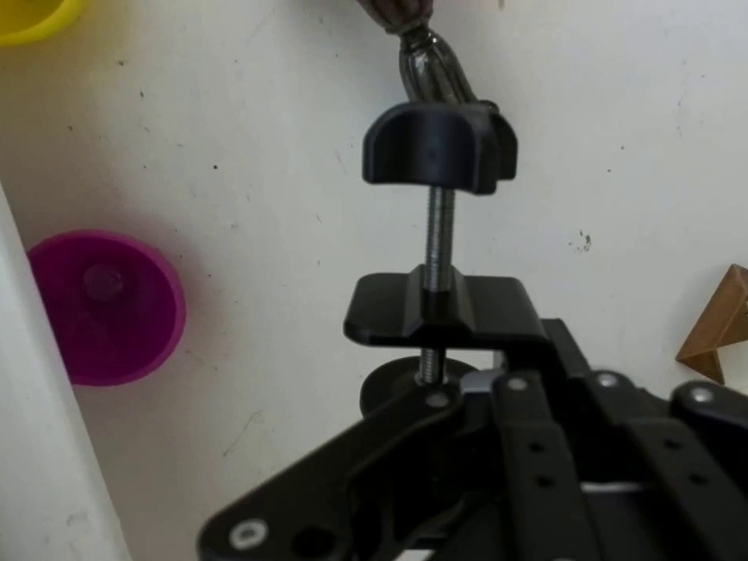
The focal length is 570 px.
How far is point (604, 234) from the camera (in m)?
0.298
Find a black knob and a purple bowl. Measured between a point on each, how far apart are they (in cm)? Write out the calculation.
Black knob: pixel (438, 145), depth: about 13.3 cm
Purple bowl: pixel (105, 277), depth: about 24.1 cm
Difference in the image plane: about 14.2 cm
Depth difference = 24.1 - 13.3 = 10.8 cm
Total distance = sqrt(difference in the image plane^2 + depth difference^2) = sqrt(14.2^2 + 10.8^2) = 17.8 cm
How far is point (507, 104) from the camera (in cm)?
27.0
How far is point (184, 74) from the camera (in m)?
0.235
